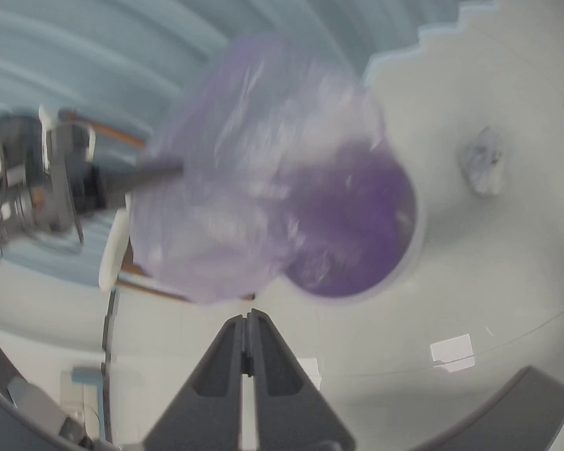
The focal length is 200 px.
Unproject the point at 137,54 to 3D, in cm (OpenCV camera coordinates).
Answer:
(-38.2, -47.4, 35.3)

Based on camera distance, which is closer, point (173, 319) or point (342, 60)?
point (342, 60)

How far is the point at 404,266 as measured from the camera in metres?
0.20

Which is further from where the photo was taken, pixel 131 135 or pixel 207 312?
pixel 207 312

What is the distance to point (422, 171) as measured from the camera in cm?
41.0

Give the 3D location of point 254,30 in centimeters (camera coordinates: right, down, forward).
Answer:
(-5.6, -53.1, 40.9)

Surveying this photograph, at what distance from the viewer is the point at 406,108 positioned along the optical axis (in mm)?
463

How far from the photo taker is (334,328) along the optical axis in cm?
44.7

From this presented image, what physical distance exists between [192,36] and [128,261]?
65.2 centimetres

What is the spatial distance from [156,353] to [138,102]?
4.684 feet

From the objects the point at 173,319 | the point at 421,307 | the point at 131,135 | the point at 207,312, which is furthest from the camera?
the point at 173,319

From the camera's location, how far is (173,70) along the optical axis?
435 mm

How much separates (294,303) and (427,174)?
1.486 feet

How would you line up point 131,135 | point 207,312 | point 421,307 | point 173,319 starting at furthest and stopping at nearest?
1. point 173,319
2. point 207,312
3. point 131,135
4. point 421,307

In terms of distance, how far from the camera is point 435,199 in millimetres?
378

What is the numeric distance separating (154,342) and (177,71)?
153.5 centimetres

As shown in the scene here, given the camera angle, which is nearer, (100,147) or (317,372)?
(317,372)

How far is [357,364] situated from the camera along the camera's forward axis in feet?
1.25

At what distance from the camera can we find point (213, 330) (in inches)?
28.57

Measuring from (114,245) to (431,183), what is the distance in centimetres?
71.9

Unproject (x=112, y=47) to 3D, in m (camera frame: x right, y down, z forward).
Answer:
(-0.437, -0.482, 0.301)

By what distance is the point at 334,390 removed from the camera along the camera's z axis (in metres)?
0.39

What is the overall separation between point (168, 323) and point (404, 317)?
1.19 m
